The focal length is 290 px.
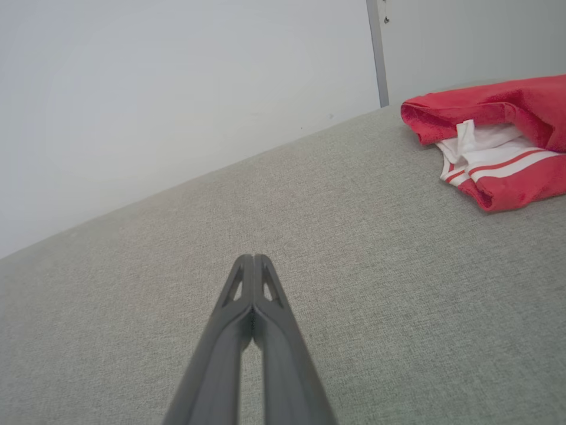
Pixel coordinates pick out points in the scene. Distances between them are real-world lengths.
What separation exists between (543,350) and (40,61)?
74.2cm

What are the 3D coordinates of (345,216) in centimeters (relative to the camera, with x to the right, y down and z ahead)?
(5.2, 0.3, 25.4)

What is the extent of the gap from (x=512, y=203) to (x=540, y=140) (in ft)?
0.237

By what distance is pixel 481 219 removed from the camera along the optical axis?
0.709 ft

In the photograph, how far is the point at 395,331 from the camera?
6.84 inches

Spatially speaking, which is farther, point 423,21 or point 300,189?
point 423,21

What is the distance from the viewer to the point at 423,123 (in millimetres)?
308

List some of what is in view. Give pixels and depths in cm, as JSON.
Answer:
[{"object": "garment", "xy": [522, 141], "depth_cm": 25.1}]

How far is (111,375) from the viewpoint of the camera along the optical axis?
20.1 centimetres

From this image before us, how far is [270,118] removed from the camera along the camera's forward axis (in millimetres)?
605

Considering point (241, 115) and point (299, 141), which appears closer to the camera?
point (299, 141)

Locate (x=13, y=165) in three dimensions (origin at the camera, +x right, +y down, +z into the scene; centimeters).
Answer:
(-58.7, -10.3, 56.3)

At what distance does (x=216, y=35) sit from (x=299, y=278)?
490 millimetres

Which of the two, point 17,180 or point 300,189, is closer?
point 300,189

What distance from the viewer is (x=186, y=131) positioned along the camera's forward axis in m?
0.591

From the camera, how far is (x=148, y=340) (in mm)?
214

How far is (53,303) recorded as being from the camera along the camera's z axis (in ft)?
0.947

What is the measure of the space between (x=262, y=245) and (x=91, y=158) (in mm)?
536
